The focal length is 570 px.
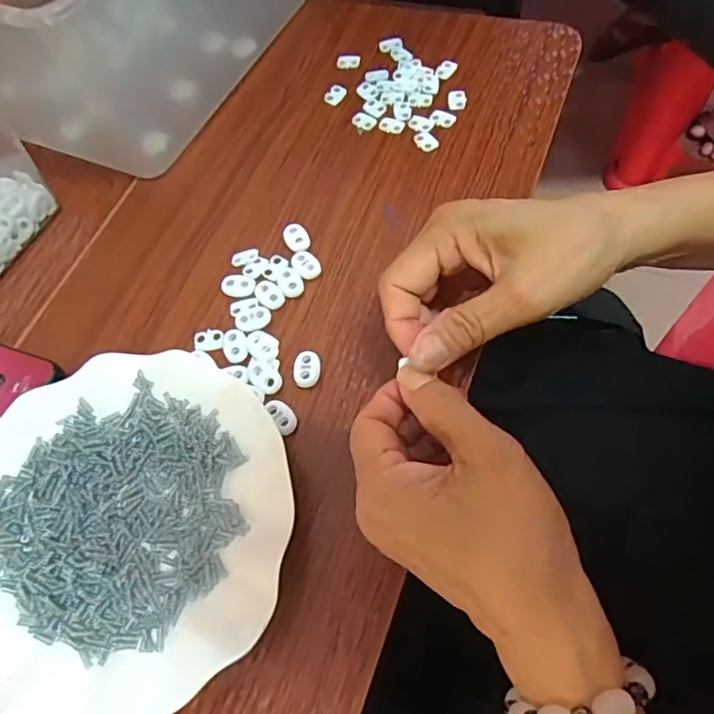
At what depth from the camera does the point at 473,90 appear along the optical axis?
0.430 meters

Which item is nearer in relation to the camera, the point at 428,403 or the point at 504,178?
the point at 428,403

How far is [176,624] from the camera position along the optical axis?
0.272 metres

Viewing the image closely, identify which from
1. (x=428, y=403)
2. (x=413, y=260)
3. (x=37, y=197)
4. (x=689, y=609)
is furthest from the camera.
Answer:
(x=37, y=197)

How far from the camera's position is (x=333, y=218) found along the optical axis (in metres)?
0.390

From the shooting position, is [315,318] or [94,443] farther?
[315,318]

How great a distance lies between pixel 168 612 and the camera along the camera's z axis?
27.6 centimetres

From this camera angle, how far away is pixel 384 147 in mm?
420

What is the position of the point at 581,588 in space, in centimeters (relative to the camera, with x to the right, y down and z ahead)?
(8.1, 8.4, 20.5)

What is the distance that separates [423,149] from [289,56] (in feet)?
0.531

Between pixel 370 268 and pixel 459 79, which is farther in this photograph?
pixel 459 79

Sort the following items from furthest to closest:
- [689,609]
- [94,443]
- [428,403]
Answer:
[689,609] > [94,443] > [428,403]

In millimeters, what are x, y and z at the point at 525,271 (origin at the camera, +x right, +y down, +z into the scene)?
(74, -37, 248)

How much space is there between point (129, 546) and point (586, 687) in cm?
22.1

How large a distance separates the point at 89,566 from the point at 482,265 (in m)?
0.247

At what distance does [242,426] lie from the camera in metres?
0.308

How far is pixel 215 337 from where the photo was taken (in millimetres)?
355

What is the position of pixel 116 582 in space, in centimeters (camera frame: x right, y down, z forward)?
(-12.1, 11.3, 28.5)

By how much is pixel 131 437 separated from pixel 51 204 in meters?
0.212

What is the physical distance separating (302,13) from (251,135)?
0.160m

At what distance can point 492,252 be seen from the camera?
0.259 meters

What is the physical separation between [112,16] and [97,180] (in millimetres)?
222

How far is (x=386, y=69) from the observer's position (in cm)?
45.1
